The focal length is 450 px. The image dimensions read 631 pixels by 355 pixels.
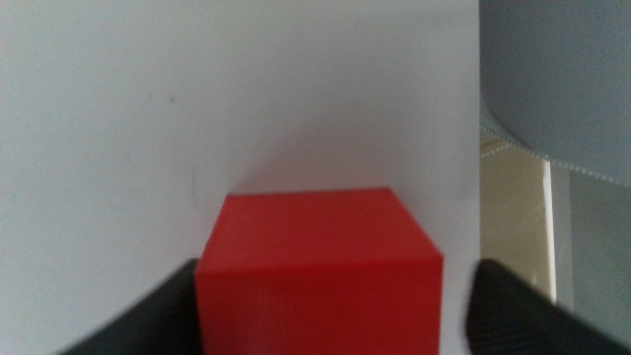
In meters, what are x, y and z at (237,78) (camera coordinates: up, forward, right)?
(0.030, 0.135, -0.024)

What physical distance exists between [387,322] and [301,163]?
0.202ft

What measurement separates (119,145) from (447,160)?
4.11 inches

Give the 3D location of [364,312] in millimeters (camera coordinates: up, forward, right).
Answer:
(-29, 97, 11)

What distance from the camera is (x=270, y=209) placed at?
0.133 metres

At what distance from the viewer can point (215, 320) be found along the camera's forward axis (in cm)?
9.4

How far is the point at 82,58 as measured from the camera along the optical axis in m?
0.130

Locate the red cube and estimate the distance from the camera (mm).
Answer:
(317, 271), 94 mm

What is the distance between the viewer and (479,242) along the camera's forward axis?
0.158m

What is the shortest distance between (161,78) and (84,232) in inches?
2.19

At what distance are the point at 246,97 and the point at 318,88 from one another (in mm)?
22

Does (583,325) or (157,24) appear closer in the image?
(583,325)

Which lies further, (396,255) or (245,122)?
(245,122)

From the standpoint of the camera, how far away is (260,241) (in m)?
0.108

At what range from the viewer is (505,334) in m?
0.097

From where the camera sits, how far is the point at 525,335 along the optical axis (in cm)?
8.9

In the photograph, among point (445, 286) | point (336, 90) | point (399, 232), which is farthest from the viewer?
point (445, 286)

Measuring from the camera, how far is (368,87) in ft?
0.458
